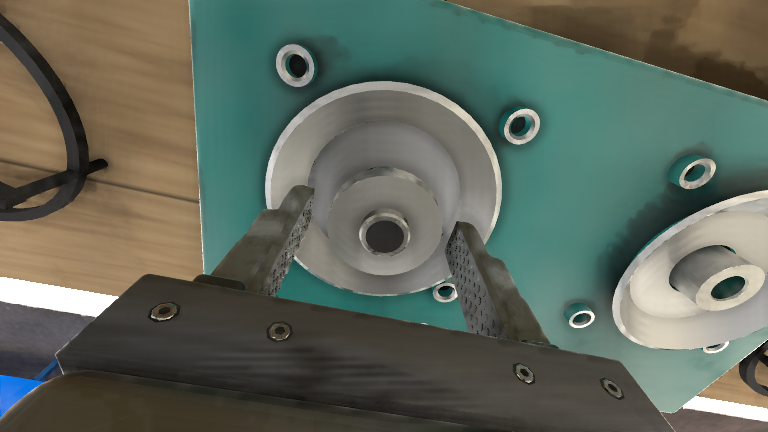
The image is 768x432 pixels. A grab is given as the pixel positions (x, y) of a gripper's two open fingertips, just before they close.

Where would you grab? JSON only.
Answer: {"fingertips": [[571, 283], [581, 338]]}

